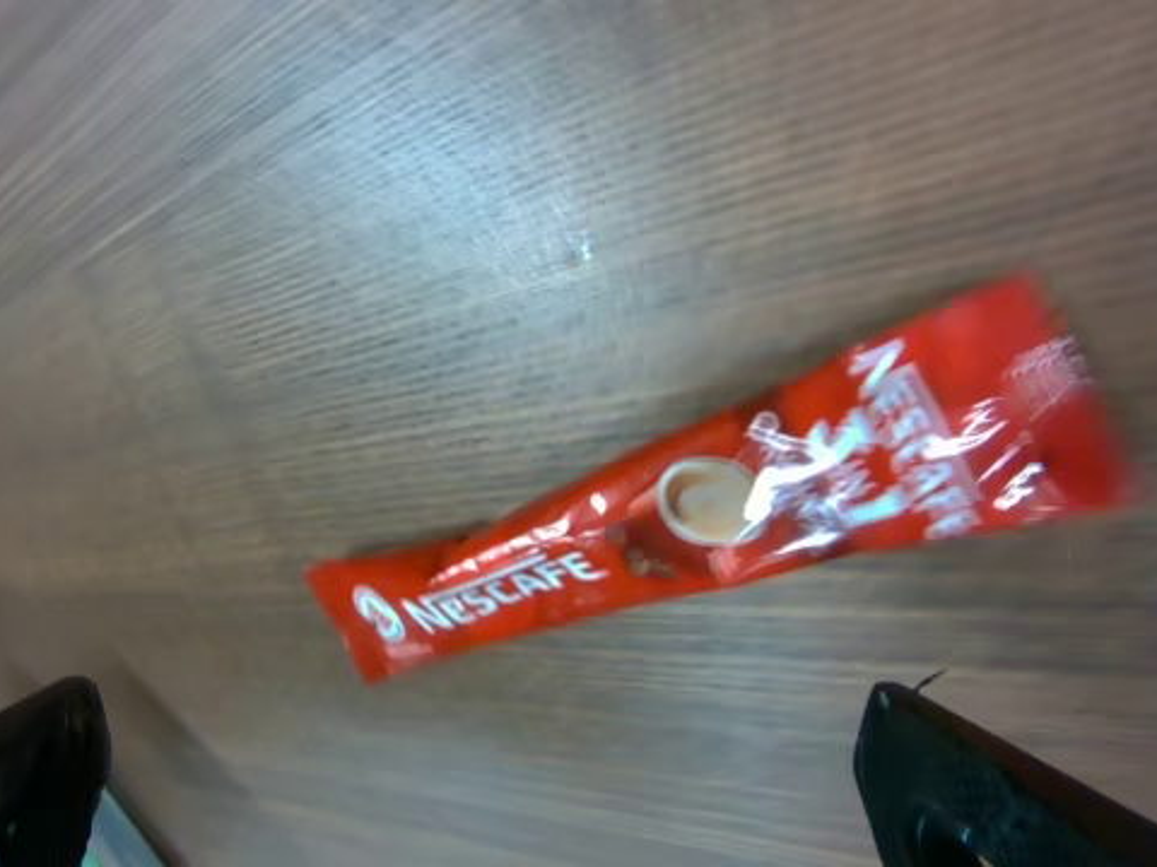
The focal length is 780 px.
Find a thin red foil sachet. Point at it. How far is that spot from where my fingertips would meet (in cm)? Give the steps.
Where the fingertips would meet: at (480, 718), depth ≈ 9.5 cm
Thin red foil sachet: at (936, 441), depth ≈ 11.4 cm
Ahead = object depth − fingertip depth = 11.4 − 9.5 = 1.9 cm
Right of the fingertips ≈ 6.7 cm
Down from the fingertips ≈ -3.3 cm
Straight-line distance = √(ahead² + right² + down²) = √(1.9² + 6.7² + (-3.3)²) = 7.7 cm
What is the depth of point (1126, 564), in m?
0.110
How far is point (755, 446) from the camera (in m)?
0.129
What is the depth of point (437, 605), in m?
0.176
